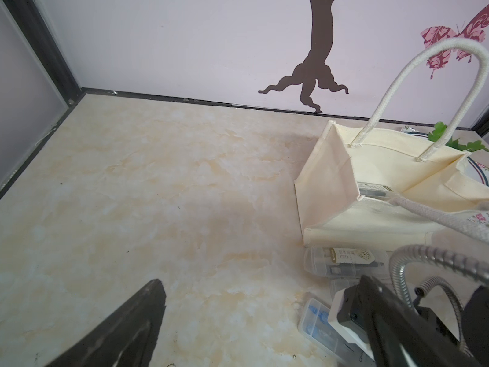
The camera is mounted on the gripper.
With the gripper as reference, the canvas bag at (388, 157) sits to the right.
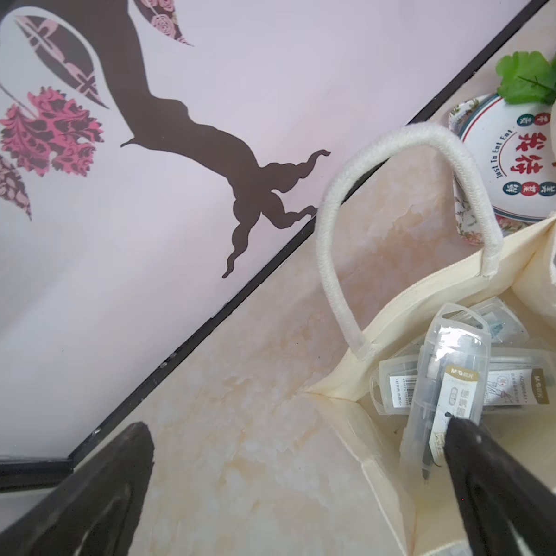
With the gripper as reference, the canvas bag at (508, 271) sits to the right.
